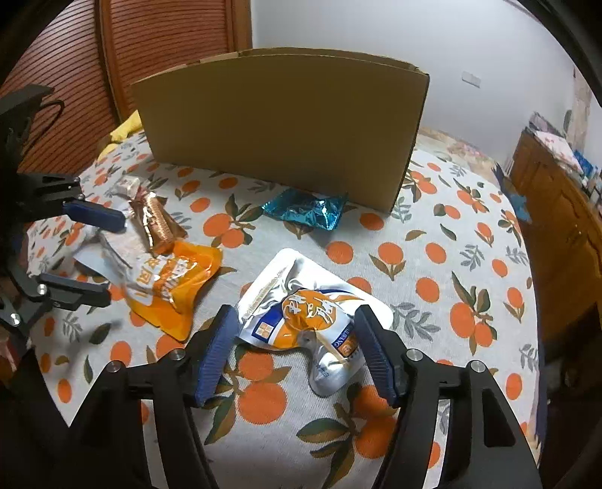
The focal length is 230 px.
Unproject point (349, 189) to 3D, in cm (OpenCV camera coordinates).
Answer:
(4.7, -5.1, 18.9)

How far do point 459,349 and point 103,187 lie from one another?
1.432 feet

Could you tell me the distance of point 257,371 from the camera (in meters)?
0.115

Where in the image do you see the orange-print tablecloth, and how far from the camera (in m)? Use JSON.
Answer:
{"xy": [433, 271], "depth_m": 0.154}

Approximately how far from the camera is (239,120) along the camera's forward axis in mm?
174

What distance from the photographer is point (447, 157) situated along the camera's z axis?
86.8 centimetres

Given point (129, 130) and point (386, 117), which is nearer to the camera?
point (386, 117)

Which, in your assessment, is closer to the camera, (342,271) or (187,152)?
(342,271)

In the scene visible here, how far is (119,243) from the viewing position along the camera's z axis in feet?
0.481

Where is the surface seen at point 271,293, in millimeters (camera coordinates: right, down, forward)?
(-14, 26, 135)

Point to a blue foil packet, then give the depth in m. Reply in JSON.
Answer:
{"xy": [307, 209], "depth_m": 0.176}

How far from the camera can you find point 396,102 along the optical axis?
0.381 feet

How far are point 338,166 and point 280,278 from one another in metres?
0.101

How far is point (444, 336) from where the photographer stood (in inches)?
4.77

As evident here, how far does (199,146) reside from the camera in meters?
0.217

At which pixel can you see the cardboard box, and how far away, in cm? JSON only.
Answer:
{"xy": [286, 124], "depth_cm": 16.3}

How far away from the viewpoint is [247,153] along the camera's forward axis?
0.663 ft

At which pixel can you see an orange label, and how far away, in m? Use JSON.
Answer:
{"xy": [309, 312], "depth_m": 0.121}

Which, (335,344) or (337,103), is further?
(337,103)

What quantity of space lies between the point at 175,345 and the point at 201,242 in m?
0.083
